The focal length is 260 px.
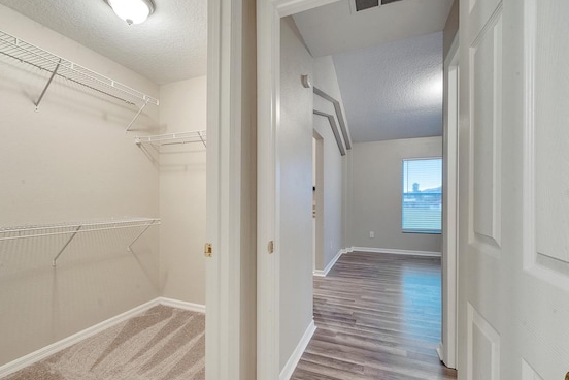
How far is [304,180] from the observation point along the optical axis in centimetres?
208

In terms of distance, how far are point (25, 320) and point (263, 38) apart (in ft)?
7.83

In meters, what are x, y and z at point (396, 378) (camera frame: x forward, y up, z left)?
(1.74, -1.24, -0.73)

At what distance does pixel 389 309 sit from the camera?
9.28ft

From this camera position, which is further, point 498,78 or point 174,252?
point 174,252

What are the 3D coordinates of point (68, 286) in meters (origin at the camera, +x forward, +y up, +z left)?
(1.97, -0.76, 1.71)

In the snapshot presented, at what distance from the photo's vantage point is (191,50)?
2.16 m

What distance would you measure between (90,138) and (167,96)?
92 cm

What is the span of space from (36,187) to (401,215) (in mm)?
5784

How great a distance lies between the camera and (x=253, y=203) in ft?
4.10

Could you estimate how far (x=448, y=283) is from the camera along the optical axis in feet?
6.02

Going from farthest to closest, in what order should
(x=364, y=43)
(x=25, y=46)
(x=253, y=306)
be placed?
(x=364, y=43) > (x=25, y=46) > (x=253, y=306)

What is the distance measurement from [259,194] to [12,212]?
177 centimetres

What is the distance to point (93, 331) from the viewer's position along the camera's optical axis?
6.92 feet

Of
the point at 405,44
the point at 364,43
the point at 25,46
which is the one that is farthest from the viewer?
the point at 405,44

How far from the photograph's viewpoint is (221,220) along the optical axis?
3.52ft

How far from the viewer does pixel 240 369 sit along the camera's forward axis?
1.12 meters

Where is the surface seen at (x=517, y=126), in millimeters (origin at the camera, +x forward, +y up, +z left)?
(569, 131, -481)

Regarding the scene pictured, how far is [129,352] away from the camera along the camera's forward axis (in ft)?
6.23

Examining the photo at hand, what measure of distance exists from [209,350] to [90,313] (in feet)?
5.64

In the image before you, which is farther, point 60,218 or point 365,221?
point 365,221

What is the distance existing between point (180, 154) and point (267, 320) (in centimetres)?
203

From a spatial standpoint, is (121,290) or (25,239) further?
(121,290)
